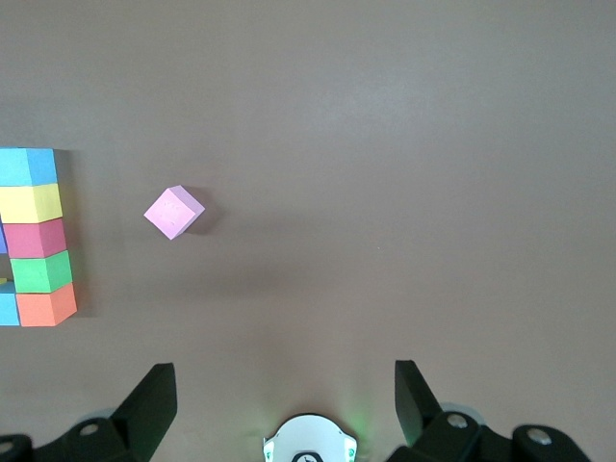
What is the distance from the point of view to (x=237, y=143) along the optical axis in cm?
63.6

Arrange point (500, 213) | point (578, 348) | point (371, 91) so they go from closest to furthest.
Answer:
point (371, 91), point (500, 213), point (578, 348)

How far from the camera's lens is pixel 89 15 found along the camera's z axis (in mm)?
595

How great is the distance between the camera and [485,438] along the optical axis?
0.10m

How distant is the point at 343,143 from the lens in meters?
0.63

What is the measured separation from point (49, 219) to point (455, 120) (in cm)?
71.2

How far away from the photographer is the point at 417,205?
65.5cm

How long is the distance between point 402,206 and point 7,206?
0.66 m

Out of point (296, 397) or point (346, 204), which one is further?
point (296, 397)

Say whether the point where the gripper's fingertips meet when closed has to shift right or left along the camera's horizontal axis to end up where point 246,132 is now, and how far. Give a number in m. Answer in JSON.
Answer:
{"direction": "left", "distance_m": 0.097}

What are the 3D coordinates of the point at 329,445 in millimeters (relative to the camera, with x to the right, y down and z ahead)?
(37, 405, 704)

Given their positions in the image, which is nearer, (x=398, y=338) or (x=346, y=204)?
(x=346, y=204)

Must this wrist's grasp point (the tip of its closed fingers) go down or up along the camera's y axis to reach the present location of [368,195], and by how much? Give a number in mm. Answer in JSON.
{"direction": "up", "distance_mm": 124}

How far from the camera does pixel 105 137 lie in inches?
24.99

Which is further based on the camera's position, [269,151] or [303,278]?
[303,278]

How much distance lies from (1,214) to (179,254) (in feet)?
0.94

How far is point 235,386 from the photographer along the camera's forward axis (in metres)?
0.74

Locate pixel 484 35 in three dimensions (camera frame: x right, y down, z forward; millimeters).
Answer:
(281, -318, 595)

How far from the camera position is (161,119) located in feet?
2.06

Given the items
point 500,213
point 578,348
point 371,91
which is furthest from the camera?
point 578,348

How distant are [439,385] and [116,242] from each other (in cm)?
67.2

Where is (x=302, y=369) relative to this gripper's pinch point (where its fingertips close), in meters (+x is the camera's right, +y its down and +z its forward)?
(-0.004, 0.207, 0.561)

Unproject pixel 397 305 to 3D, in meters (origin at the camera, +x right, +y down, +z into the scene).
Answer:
(0.164, 0.136, 0.695)

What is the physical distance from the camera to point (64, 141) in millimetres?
637

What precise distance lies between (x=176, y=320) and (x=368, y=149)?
1.554ft

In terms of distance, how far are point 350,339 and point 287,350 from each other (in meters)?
0.12

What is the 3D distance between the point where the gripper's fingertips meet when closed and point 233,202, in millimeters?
521
